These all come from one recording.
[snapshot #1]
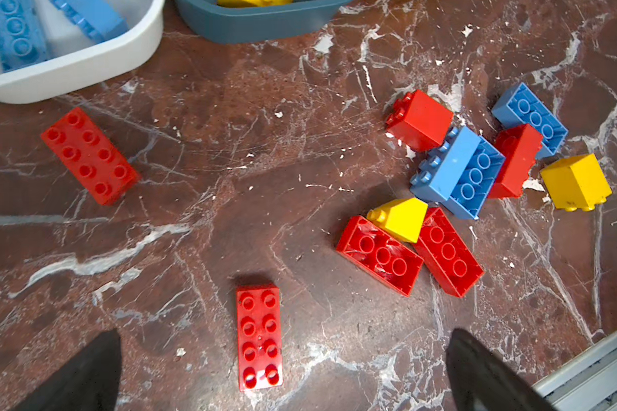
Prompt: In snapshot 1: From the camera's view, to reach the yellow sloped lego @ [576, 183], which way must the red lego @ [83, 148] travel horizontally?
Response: right

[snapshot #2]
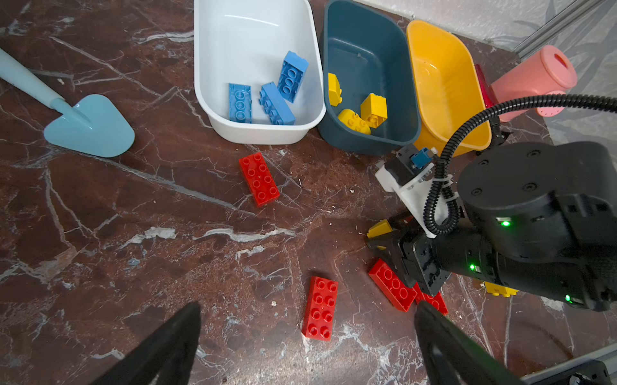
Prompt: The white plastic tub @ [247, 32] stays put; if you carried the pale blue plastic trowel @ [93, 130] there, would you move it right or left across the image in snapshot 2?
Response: right

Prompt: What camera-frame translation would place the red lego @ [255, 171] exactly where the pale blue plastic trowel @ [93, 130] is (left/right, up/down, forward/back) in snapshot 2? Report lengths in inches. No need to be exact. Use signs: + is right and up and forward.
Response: (-7, +2, -1)

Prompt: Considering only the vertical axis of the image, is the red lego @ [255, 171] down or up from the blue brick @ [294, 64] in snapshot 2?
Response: down

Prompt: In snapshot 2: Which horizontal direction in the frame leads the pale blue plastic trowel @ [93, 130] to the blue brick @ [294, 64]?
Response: right

